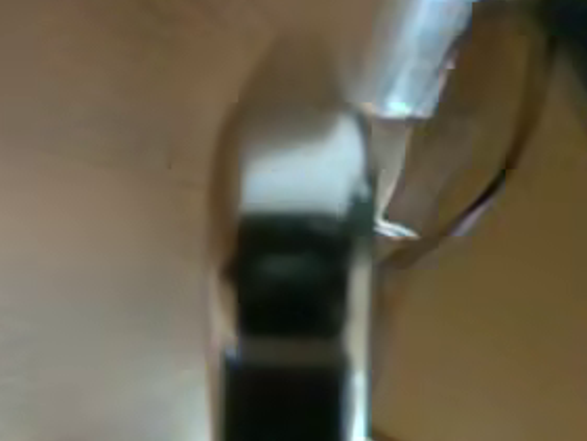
Q: distance between pixel (136,178) and pixel (82,318)?
A. 5.9 cm
B. 12.4 cm
=> A. 5.9 cm
Q: distance between pixel (67,67) and pixel (168,352)?
A. 16.9 cm
B. 24.3 cm
=> A. 16.9 cm
Q: distance between pixel (473,210) and pixel (525,249)?
A. 4.1 cm
B. 18.4 cm
C. 8.6 cm
D. 39.1 cm
=> C. 8.6 cm
how much farther is pixel (168,352) compared to pixel (82,318)
A. 7.4 cm
B. 14.8 cm
=> A. 7.4 cm
Distance of pixel (136,178) from camera < 40 cm?
A. Yes
B. No
=> A. Yes
Okay, pixel (473,210) versus pixel (67,67): which one's closer to the camera?
A. pixel (473,210)
B. pixel (67,67)
=> B. pixel (67,67)
Estimate how far from the lens pixel (525,249) is.
A. 26.6 cm
B. 87.7 cm
C. 48.3 cm
=> B. 87.7 cm
